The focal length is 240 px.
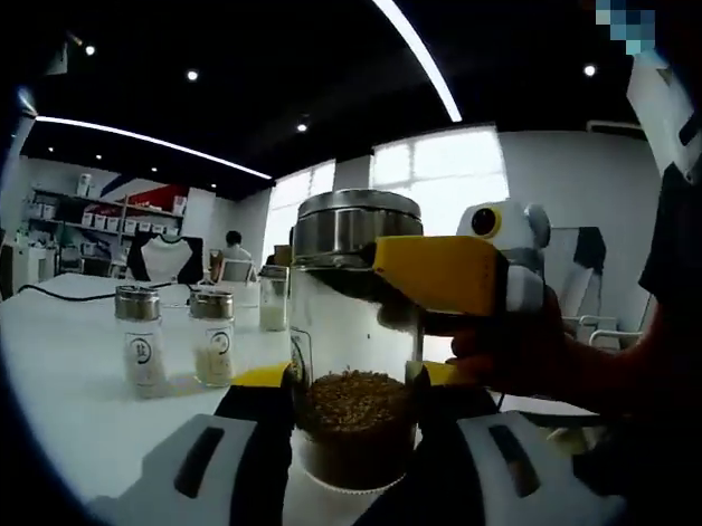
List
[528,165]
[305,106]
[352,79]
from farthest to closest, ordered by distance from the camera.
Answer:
[305,106]
[352,79]
[528,165]

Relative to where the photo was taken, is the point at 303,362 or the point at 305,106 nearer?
the point at 303,362

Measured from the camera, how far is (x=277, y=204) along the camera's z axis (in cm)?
423.8

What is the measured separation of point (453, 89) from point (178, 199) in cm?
514.6

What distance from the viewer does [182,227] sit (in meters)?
3.954

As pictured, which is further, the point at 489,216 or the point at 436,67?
the point at 436,67

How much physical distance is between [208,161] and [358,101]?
329.4cm

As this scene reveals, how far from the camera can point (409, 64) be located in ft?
5.252

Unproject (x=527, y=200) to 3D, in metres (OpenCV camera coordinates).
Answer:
(1.733, -0.617, 1.779)

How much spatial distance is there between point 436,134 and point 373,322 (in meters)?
3.032

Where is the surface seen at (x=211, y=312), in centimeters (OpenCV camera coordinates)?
(-12.2, 4.3, 17.6)

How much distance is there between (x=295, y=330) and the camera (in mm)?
89

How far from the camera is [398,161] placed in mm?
2795

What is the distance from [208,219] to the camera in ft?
14.631

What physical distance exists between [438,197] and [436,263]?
268.1 cm

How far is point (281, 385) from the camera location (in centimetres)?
8.6

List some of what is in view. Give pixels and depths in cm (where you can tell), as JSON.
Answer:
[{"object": "seasoning bottle", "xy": [352, 341], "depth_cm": 7.9}, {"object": "white table", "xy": [59, 374]}]

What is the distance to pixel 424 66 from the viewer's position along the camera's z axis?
1358mm
